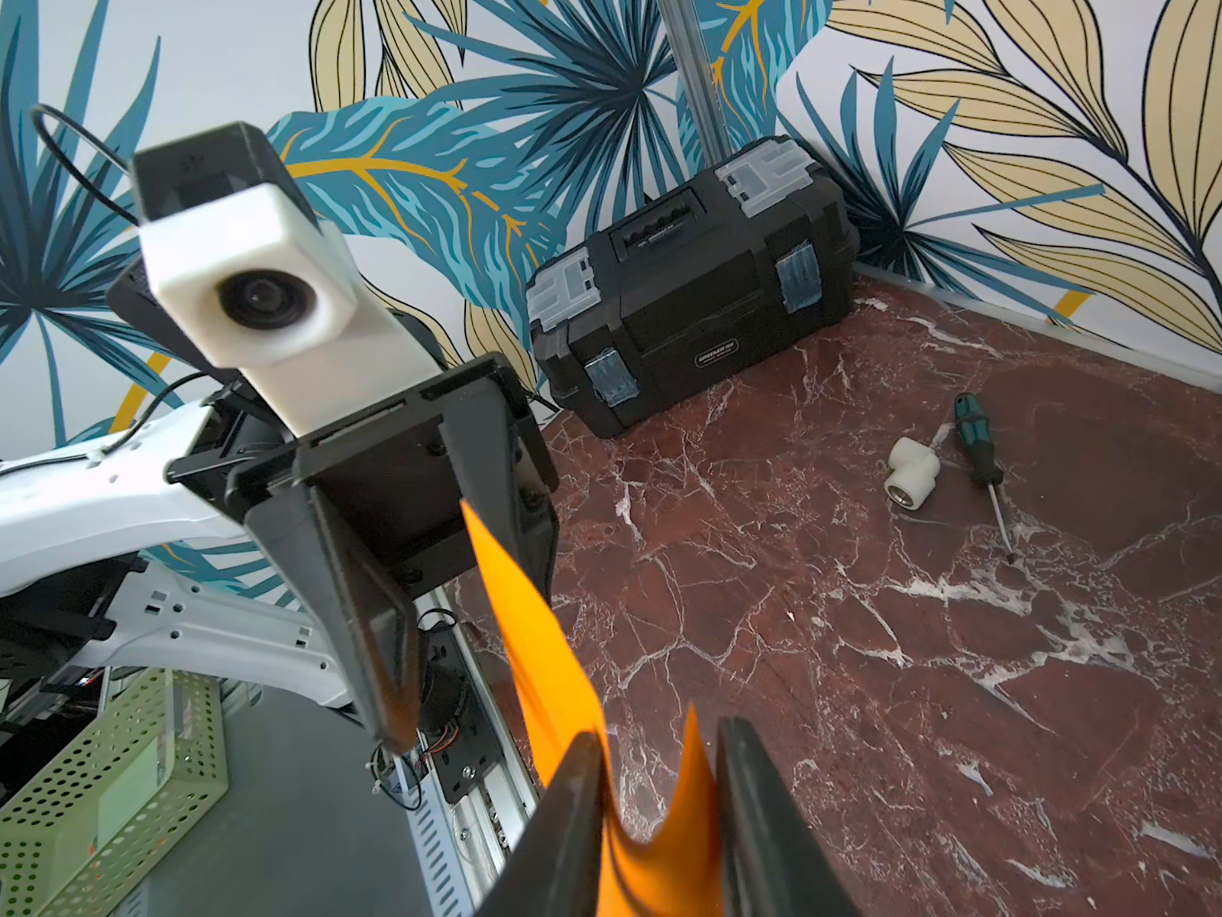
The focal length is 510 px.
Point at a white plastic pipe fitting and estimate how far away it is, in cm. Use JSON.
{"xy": [913, 471], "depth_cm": 51.3}
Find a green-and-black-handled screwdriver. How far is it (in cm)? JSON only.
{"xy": [982, 464], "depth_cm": 50.5}
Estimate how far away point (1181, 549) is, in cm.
42.4
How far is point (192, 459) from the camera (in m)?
0.256
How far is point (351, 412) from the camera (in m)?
0.186
